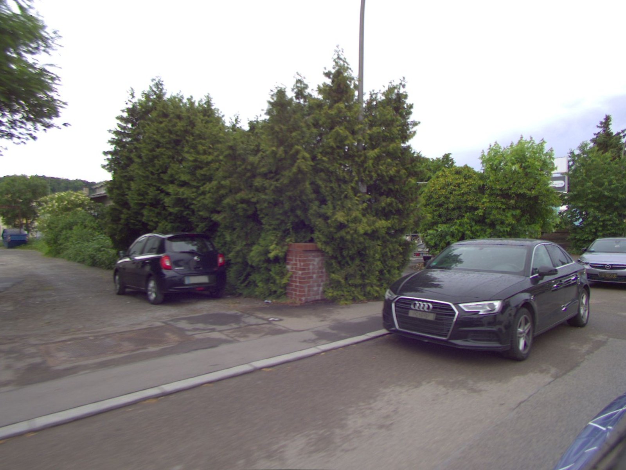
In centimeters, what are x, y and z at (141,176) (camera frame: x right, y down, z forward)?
(-573, -187, 1265)

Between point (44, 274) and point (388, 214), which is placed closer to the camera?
point (388, 214)

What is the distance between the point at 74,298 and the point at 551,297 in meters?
9.57

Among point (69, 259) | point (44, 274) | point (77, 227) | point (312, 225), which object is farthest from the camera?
point (77, 227)

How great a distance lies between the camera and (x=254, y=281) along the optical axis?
8.92 meters

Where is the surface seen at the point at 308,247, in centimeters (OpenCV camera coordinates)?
(-9, 24, 776)

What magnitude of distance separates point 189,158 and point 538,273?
9142mm

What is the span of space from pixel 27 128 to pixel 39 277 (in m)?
7.05

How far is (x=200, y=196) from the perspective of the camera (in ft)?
35.1

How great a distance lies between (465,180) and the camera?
48.9ft

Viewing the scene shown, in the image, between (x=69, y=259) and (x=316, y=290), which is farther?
(x=69, y=259)

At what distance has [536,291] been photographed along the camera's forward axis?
512cm

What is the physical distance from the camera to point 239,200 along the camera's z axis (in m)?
8.81

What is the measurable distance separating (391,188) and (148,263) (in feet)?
18.1

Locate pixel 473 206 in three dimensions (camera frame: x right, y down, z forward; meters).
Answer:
(6.02, -1.01, 15.06)

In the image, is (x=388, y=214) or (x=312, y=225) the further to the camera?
(x=388, y=214)

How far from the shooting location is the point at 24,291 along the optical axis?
10339 mm

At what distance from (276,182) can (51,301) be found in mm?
5748

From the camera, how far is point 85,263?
21729 mm

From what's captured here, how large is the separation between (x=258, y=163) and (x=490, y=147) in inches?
407

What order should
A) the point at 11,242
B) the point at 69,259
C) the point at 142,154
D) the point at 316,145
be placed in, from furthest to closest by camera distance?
the point at 11,242 → the point at 69,259 → the point at 142,154 → the point at 316,145

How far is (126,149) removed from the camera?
14.1 meters

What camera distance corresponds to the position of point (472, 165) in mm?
15820
